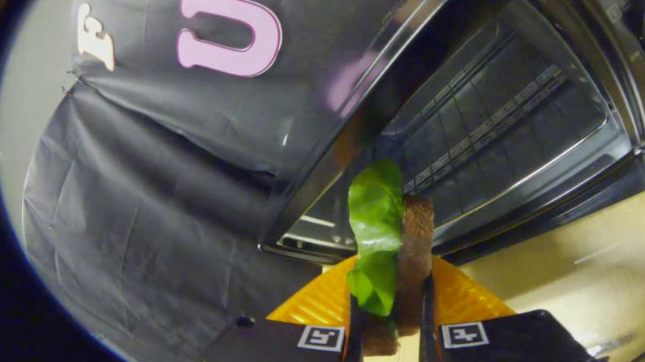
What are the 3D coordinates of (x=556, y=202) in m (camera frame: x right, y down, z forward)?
(0.161, 0.024, 0.134)

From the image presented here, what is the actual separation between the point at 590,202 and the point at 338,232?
0.202m

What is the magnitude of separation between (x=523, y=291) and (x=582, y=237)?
0.072 meters

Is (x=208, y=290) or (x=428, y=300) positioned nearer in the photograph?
(x=428, y=300)

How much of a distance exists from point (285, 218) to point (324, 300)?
8.5cm

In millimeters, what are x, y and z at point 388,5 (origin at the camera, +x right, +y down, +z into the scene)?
(106, -396, 404)

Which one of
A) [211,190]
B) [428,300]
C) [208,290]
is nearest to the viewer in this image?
[428,300]

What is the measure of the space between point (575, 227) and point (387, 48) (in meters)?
0.197

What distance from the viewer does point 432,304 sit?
81 mm

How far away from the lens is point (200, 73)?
64.8 centimetres

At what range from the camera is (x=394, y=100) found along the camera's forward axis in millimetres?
79

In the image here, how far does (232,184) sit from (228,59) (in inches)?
16.42

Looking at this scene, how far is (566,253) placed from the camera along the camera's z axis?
0.422 ft

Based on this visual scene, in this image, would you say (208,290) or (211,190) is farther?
(211,190)

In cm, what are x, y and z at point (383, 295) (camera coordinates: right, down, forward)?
(2.0, 5.1, 9.1)

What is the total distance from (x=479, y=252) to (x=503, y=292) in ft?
0.170

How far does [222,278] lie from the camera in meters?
0.706

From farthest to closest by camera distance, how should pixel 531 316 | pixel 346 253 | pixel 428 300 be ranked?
1. pixel 346 253
2. pixel 428 300
3. pixel 531 316

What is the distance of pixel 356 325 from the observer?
0.077m

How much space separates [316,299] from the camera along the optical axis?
0.096m

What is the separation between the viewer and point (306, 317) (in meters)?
0.085

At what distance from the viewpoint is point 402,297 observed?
98mm

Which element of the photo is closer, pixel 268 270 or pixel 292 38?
pixel 292 38
